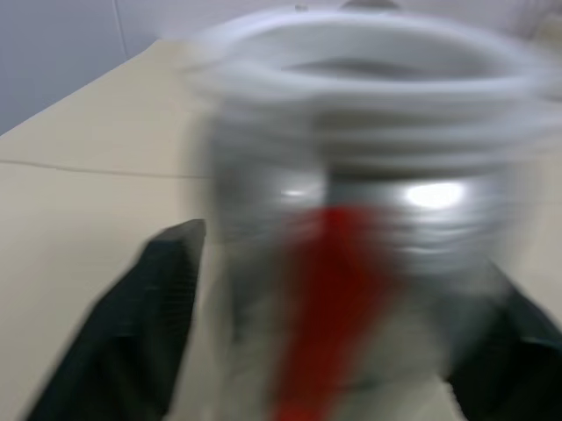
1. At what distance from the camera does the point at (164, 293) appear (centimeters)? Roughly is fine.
It's about 7 cm away.
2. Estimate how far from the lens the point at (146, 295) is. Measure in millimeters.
Estimated at 62 mm.
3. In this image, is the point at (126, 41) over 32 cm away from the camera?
yep
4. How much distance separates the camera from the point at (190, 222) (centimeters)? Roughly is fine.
About 9 cm from the camera.
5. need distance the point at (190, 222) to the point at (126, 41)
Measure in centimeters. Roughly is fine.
I get 65 cm.
